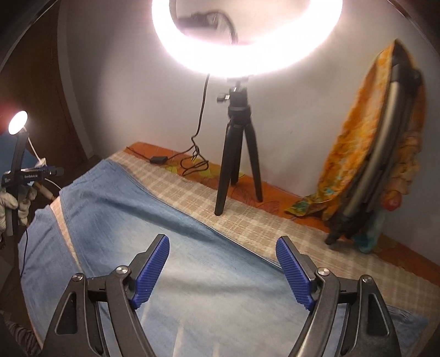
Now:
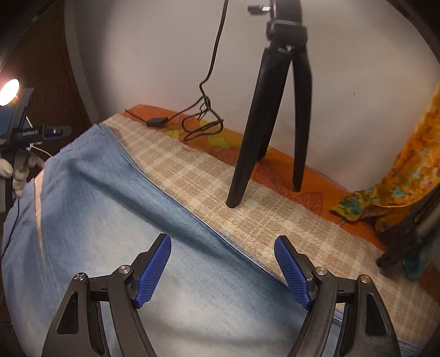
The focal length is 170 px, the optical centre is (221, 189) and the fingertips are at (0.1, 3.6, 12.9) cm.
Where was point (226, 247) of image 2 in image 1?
[216, 235]
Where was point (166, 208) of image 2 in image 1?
[179, 218]
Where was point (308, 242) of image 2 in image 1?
[267, 230]
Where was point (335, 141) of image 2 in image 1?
[284, 165]
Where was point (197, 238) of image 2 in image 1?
[199, 232]
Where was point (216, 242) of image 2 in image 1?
[210, 232]
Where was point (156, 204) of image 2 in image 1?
[172, 216]
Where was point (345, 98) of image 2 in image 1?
[286, 135]
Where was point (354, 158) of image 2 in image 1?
[299, 174]
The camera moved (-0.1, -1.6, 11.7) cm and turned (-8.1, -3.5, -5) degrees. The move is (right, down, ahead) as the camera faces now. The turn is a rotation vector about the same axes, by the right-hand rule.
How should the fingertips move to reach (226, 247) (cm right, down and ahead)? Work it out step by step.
Match in image 1: (216, 235)
Lens distortion: small
With the camera's turn undone = (216, 235) rotated by (8.1, 3.5, 5) degrees = (224, 210)
Parallax in y = 210 - 247 = -37 px
Pixels from centre = 210 - 189 = 21 px
Depth = (focal length * move down - pixels from centre * move ahead) / parallax = (170 * (-1.6) - 21 * 11.7) / (-37) = (-272 - 245.7) / (-37) = -517.7 / (-37) = 14.0 cm
Right of the camera: about 0.4 cm
Down from the camera: about 5.0 cm
From the fingertips = (right, down, depth) - fingertips = (0.4, 5.0, 14.0) - (0.1, 3.6, 12.9) = (0.3, 1.4, 1.1) cm
Between the fingers? maybe
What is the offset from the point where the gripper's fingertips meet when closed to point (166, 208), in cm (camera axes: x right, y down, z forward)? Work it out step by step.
Match in image 1: (179, 218)
Lens distortion: small
With the camera's turn undone = (179, 218) rotated by (8.1, 3.5, 5) degrees = (189, 190)
Parallax in x = 189 - 166 = 23 px
Pixels from centre = 189 - 221 = -32 px
Depth = (focal length * move right - pixels from centre * move ahead) / parallax = (170 * (-0.1) - (-32) * 11.7) / 23 = (-17 - (-374.4)) / 23 = 357.4 / 23 = 15.5 cm
Right of the camera: about -5.2 cm
Down from the camera: about 1.8 cm
From the fingertips = (right, down, depth) - fingertips = (-5.2, 1.8, 15.5) - (0.1, 3.6, 12.9) = (-5.3, -1.8, 2.6) cm
Between the fingers? no
